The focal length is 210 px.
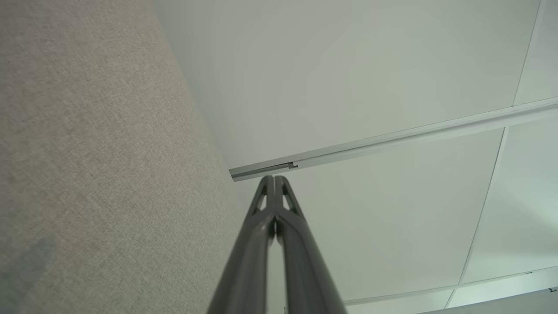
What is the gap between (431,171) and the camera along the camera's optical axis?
657 millimetres

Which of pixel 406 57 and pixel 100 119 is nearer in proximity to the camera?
pixel 100 119

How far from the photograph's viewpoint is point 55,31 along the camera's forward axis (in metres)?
0.135

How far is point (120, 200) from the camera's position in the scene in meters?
0.163

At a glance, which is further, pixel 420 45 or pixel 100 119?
pixel 420 45

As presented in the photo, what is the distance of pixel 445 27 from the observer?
468mm

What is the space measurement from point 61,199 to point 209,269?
18.0 centimetres

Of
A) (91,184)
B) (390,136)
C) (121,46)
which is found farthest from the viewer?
(390,136)

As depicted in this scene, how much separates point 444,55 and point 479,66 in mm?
103

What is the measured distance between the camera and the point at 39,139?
118 millimetres

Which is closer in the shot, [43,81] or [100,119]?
[43,81]

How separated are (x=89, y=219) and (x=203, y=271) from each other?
14.7cm

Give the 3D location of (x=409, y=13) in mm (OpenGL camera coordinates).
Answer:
(285, 306, -453)

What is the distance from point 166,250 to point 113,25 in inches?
8.37

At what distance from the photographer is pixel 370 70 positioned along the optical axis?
51.2 centimetres

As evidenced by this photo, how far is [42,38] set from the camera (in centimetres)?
12.7

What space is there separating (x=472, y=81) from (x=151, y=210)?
0.723 m

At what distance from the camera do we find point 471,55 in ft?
1.609

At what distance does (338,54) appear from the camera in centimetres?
50.0

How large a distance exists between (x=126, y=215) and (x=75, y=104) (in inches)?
3.46

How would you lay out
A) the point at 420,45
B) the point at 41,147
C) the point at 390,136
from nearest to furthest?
the point at 41,147, the point at 420,45, the point at 390,136

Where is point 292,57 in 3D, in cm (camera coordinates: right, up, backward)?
(3.3, 23.2, -51.7)

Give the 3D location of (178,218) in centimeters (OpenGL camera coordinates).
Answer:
(-10.4, -6.8, -22.3)
